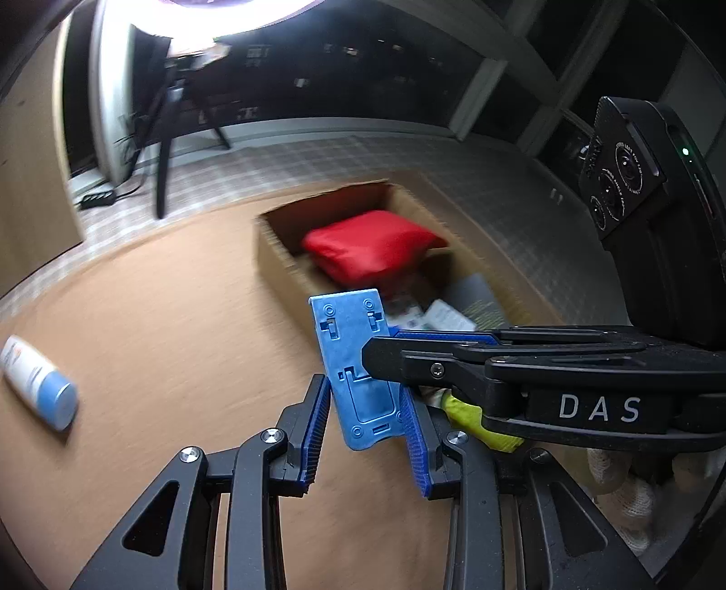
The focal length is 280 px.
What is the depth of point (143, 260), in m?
0.215
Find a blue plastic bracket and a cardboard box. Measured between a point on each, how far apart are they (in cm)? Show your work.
Blue plastic bracket: at (349, 318), depth: about 13.2 cm
Cardboard box: at (404, 193), depth: about 29.0 cm
Gap across the image: about 14.2 cm
Depth gap = 29.0 - 13.2 = 15.8 cm
Straight-line distance = sqrt(gap across the image^2 + depth gap^2) = sqrt(14.2^2 + 15.8^2) = 21.2 cm
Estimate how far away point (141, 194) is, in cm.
26.1
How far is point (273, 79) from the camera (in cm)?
34.5
